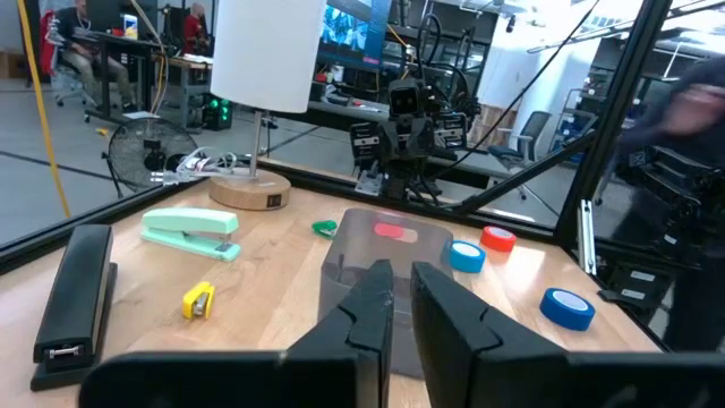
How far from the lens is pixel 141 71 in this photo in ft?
12.380

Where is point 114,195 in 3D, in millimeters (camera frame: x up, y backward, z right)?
(86, -2519, -1735)

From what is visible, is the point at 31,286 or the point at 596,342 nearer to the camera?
the point at 31,286

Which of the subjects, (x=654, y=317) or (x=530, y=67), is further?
(x=530, y=67)

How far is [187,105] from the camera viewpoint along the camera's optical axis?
160.16 inches

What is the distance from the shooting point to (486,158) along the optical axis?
46.90 inches

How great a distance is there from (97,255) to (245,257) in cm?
17.2

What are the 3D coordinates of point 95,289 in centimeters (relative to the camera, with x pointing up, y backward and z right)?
(-6.4, -28.6, -21.2)

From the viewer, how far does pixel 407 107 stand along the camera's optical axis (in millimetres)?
587

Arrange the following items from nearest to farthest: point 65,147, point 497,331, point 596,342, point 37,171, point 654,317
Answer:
point 497,331 → point 596,342 → point 654,317 → point 37,171 → point 65,147

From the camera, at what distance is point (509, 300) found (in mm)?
500

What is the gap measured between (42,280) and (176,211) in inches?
5.62

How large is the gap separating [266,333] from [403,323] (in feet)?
0.435

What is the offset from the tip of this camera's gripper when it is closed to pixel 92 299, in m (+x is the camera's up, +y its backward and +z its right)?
(-0.051, -0.168, -0.219)

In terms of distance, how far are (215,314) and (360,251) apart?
7.78 inches

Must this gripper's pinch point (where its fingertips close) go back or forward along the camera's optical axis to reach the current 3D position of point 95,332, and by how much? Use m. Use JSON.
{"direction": "forward", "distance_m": 0.158}

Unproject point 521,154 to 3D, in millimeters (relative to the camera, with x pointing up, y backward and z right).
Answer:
(669, -4595, 1961)

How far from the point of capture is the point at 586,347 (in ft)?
1.413

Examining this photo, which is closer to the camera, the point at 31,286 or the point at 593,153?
the point at 31,286

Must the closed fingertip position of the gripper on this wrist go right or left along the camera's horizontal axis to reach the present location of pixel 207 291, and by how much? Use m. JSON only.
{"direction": "left", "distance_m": 0.166}

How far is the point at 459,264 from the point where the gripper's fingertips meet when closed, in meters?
0.470

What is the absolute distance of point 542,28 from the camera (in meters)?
4.020

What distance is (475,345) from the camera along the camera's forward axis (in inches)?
2.39

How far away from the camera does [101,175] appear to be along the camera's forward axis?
2775 millimetres

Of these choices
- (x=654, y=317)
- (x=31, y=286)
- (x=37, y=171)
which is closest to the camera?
(x=31, y=286)

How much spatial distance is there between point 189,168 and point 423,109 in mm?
405

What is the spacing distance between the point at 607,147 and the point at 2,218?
109.94 inches
